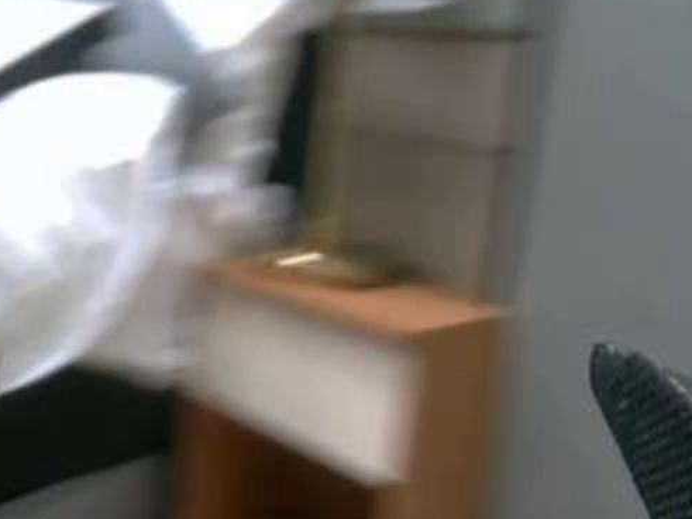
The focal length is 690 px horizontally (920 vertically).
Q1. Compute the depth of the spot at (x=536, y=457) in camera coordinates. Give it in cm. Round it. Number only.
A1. 117

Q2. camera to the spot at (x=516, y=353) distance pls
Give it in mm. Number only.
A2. 1168

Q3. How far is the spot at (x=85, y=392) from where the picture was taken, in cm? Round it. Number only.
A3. 95

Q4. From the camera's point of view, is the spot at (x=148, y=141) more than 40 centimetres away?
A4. Yes.

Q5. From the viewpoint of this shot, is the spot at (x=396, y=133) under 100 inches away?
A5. Yes.

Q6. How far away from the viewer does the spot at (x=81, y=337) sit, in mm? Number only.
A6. 833

